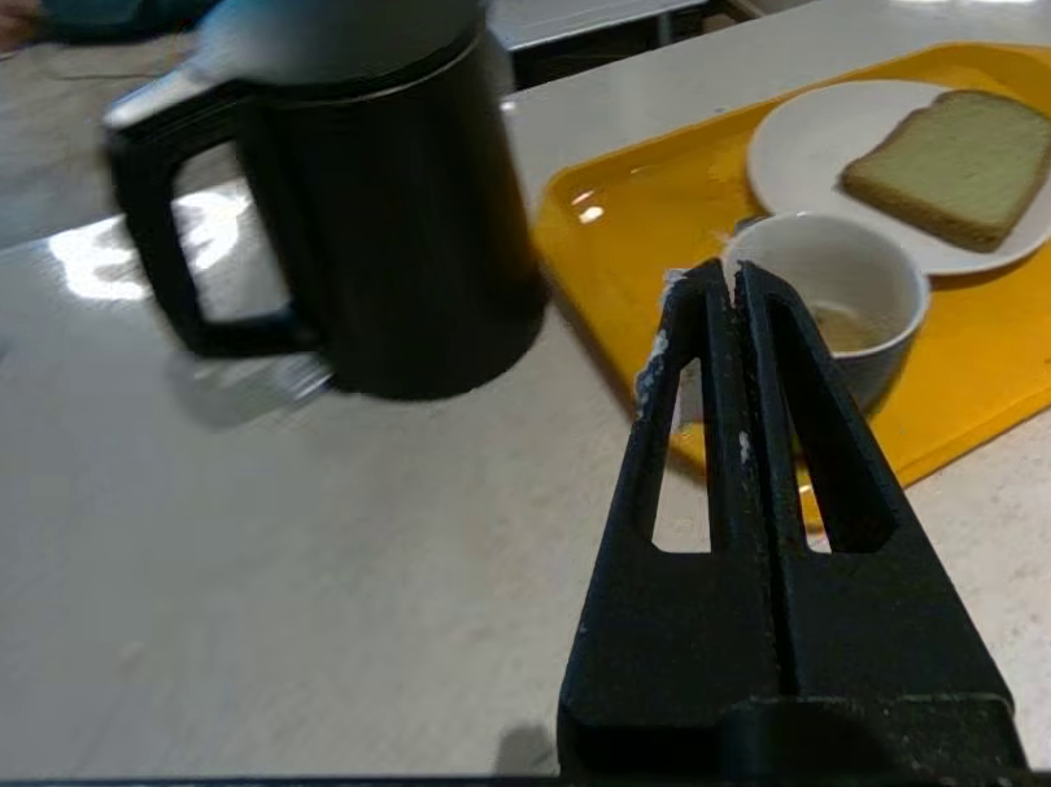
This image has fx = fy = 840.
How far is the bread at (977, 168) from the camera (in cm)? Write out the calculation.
Real size ≈ 10.5 cm
Endpoints: (893, 130), (1035, 195)
Size in pixels = sqrt((1035 - 893)^2 + (195 - 130)^2) = 156 px
Depth = focal length * real size / size in pixels = 840 * 10.5 / 156 = 56.5 cm
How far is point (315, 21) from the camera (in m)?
0.370
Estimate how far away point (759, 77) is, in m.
0.685
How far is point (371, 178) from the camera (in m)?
0.365
